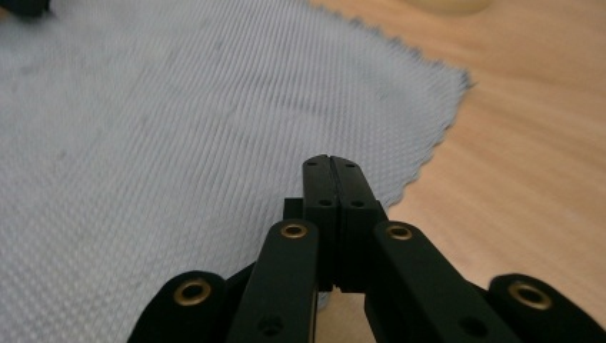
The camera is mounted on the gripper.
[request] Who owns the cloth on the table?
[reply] The photo can't tell me who owns the cloth.
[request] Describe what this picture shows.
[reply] A black gripper with its jaws together is in front of a grey textured cloth with zigzag edges, lying on a light wooden surface.
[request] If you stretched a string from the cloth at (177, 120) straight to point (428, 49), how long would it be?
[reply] 5.7 inches
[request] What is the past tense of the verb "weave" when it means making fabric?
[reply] Wove
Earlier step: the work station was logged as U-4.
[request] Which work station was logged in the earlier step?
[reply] U-4
